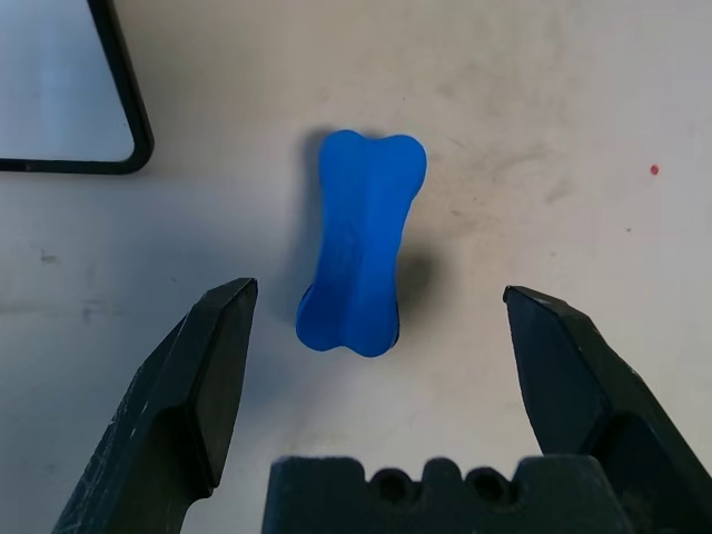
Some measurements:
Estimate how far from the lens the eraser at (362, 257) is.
About 13.4 cm.
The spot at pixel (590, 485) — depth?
About 6.0 cm.
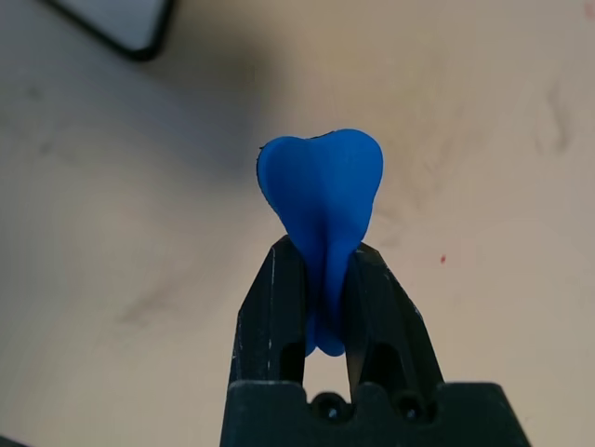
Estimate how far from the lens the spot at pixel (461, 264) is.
About 19.7 cm.
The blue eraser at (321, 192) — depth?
About 9.8 cm.
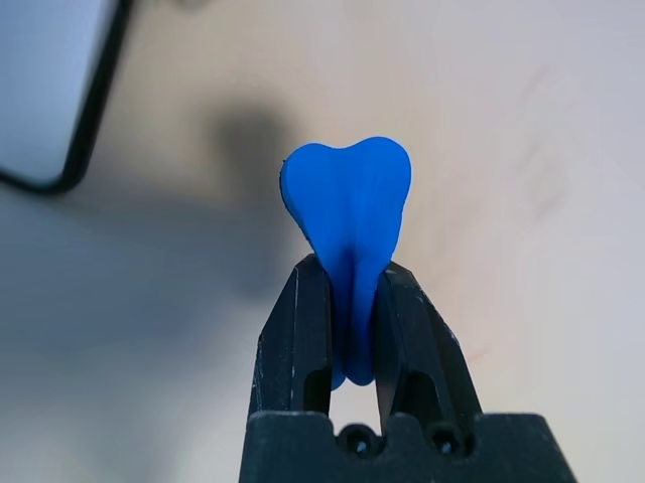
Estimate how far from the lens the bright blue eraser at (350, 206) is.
About 10.1 cm.
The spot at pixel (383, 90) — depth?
About 15.1 cm.
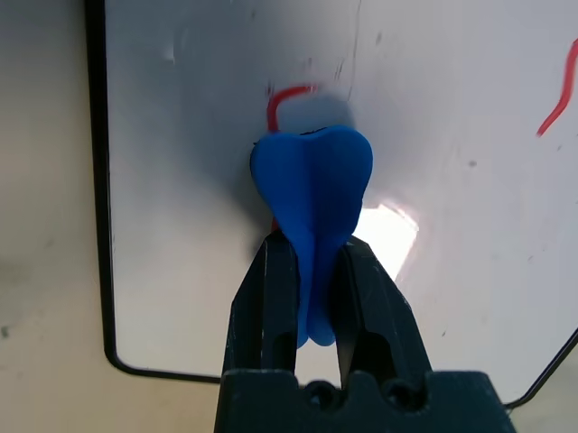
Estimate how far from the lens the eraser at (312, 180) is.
About 10.4 cm.
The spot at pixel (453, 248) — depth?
About 14.4 cm.
